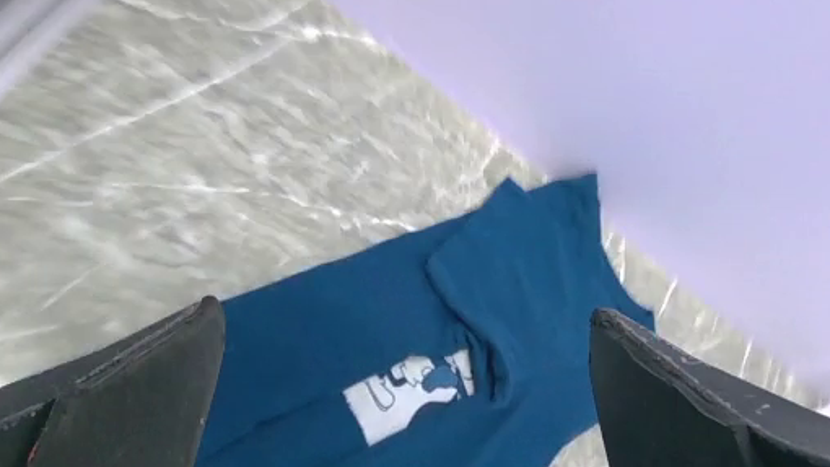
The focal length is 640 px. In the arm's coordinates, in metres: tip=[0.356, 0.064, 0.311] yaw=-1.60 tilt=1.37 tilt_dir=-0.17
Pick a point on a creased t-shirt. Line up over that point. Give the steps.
Creased t-shirt: pixel (404, 381)
Where the gripper would land: (131, 450)
Error right in the picture ≈ 0.186 m
Error up in the picture ≈ 0.068 m
Picture right, in the arm's axes = (cos(yaw), sin(yaw)) = (cos(-1.60), sin(-1.60)) = (-0.029, -1.000)
Picture up, in the arm's axes = (-sin(yaw), cos(yaw)) = (1.000, -0.029)
Move = error right × picture right + error up × picture up = 0.186 × (-0.029, -1.000) + 0.068 × (1.000, -0.029) = (0.063, -0.188) m
Goal = tip + move = (0.356, 0.064) + (0.063, -0.188) = (0.419, -0.124) m
Length of the move = √(0.063² + (-0.188)²) = 0.198 m
Lined up before the move (within 0.02 m)? 0.198 ≥ 0.02, so no
